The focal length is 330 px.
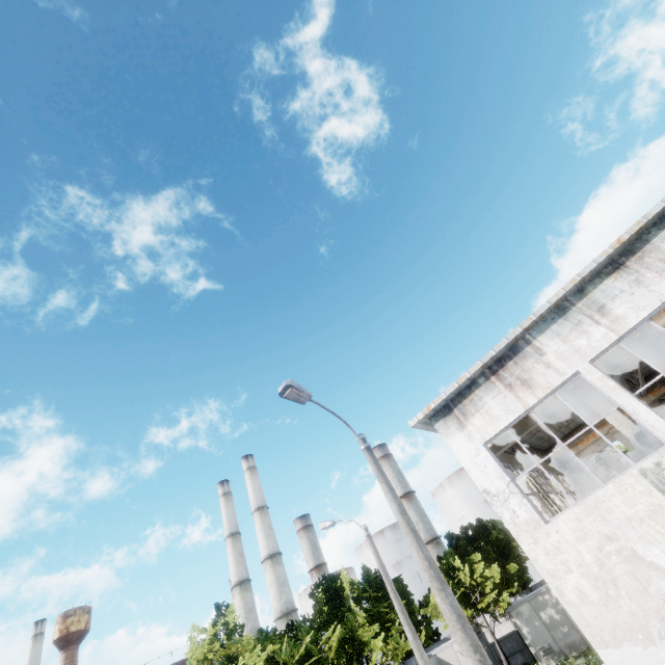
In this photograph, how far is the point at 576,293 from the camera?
10.8 m

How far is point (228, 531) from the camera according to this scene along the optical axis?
4897 cm

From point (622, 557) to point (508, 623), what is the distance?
88.1ft

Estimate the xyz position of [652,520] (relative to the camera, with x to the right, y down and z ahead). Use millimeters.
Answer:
(7808, 4583, 8125)

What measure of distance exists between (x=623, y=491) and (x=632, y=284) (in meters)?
5.87

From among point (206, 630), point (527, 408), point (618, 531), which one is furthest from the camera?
point (206, 630)

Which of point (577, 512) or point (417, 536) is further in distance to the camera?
point (577, 512)

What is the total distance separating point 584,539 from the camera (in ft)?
28.9

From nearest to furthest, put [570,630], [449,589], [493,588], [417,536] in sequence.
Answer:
[449,589]
[417,536]
[570,630]
[493,588]

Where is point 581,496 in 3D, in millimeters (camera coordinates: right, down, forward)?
(16536, 10874, 22094)

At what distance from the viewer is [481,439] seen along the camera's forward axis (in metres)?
11.3

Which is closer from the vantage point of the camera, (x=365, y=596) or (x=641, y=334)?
(x=641, y=334)

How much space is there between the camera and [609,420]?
451 inches

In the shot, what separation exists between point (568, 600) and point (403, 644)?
65.9ft

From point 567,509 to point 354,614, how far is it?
17.4m

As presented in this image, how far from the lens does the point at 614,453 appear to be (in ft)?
96.6

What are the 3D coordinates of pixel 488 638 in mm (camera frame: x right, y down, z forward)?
(12897, 25237, 27422)

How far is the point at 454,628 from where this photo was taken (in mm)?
6332

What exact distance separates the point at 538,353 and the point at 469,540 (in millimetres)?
29492

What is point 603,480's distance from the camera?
27297 millimetres

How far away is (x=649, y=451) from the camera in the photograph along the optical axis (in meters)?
10.6

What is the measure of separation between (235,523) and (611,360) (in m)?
53.2

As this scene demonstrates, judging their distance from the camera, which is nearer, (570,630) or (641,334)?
(641,334)
